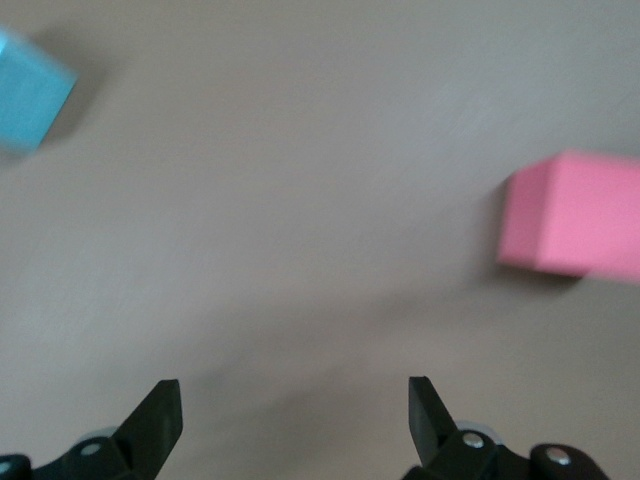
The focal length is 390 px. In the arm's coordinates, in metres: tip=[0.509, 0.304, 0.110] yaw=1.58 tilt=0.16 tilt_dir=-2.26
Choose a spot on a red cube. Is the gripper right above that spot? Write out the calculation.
Red cube: at (570, 214)
Going straight down, the gripper lands at: (325, 324)
Offset right in the picture ≈ 0.132 m
Offset up in the picture ≈ 0.071 m
Picture right, in the arm's axes = (cos(yaw), sin(yaw)) = (cos(1.58), sin(1.58)) = (-0.009, 1.000)
Picture up, in the arm's axes = (-sin(yaw), cos(yaw)) = (-1.000, -0.009)
Move = offset right × picture right + offset up × picture up = 0.132 × (-0.009, 1.000) + 0.071 × (-1.000, -0.009) = (-0.072, 0.131) m
New position = tip + move = (0.509, 0.304) + (-0.072, 0.131) = (0.437, 0.435) m
Length of the move = √((-0.072)² + 0.131²) = 0.149 m
Lined up (within 0.02 m)? 0.149 ≥ 0.02, so no
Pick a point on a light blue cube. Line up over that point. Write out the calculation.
Light blue cube: at (30, 90)
Going straight down, the gripper lands at: (325, 324)
Offset right in the picture ≈ -0.197 m
Offset up in the picture ≈ 0.164 m
Picture right, in the arm's axes = (cos(yaw), sin(yaw)) = (cos(1.58), sin(1.58)) = (-0.009, 1.000)
Picture up, in the arm's axes = (-sin(yaw), cos(yaw)) = (-1.000, -0.009)
Move = offset right × picture right + offset up × picture up = -0.197 × (-0.009, 1.000) + 0.164 × (-1.000, -0.009) = (-0.162, -0.198) m
New position = tip + move = (0.509, 0.304) + (-0.162, -0.198) = (0.347, 0.106) m
Length of the move = √((-0.162)² + (-0.198)²) = 0.256 m
Lined up already (within 0.02 m)? 0.256 ≥ 0.02, so no
